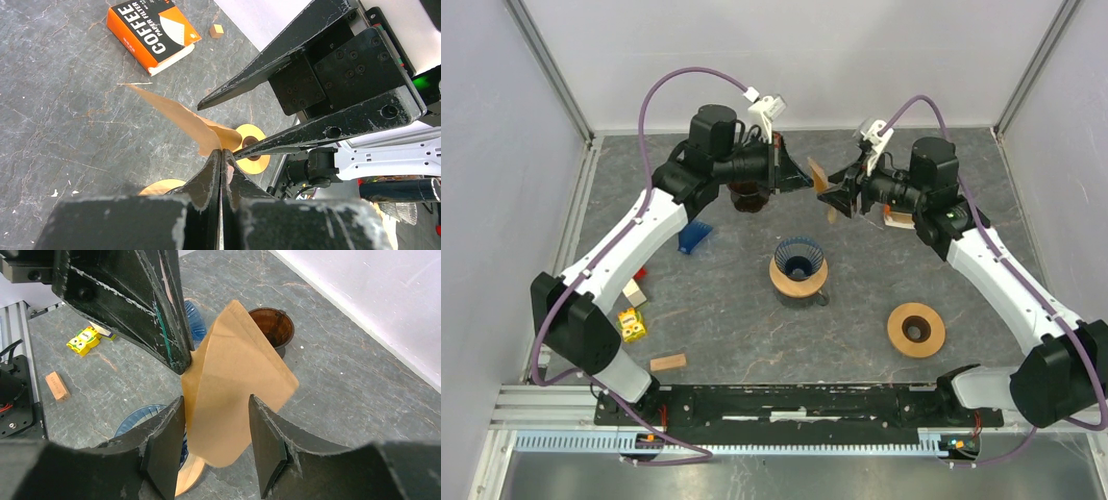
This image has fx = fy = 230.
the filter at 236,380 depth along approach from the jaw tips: 1.1 centimeters
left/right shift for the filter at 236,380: right: 1.3 centimeters
